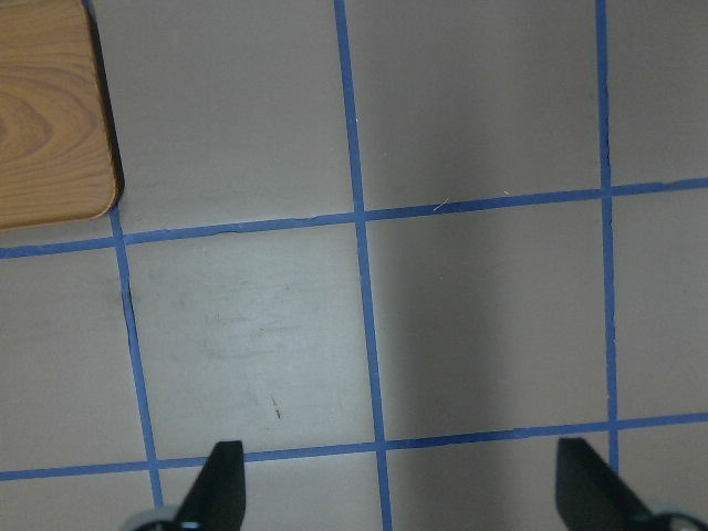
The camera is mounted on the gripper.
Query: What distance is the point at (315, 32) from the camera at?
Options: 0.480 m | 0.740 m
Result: 0.480 m
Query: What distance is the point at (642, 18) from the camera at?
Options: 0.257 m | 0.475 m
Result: 0.475 m
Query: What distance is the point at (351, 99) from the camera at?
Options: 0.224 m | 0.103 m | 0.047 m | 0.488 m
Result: 0.488 m
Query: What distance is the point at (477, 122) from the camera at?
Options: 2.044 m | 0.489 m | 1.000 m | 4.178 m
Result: 0.489 m
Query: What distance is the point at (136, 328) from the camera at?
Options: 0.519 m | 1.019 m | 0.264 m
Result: 0.519 m
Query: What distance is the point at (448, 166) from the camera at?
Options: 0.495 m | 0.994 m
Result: 0.495 m
